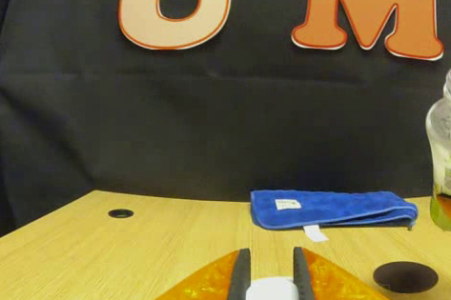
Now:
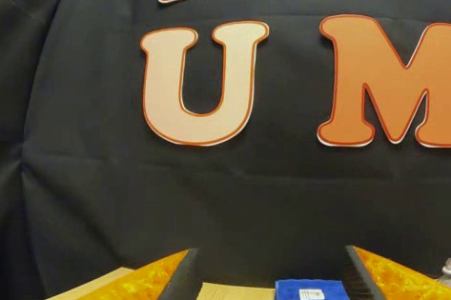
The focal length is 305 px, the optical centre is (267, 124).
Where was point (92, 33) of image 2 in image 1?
out of view
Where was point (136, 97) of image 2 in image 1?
[113, 9]
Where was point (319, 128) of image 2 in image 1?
[294, 30]
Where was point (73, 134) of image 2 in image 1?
[48, 51]
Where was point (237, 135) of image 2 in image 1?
[213, 38]
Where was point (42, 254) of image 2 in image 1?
[13, 186]
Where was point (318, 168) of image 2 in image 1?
[292, 69]
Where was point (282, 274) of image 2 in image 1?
[257, 183]
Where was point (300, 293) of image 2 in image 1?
[277, 203]
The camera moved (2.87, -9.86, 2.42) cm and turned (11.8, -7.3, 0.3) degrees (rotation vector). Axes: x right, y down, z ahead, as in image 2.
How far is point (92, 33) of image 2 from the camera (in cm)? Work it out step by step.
Match in image 1: out of view, so can't triangulate
Depth ≈ 69.0 cm
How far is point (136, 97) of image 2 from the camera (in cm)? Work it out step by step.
Match in image 1: (113, 9)
Lens distortion: too large to triangulate
Depth ≈ 68.7 cm
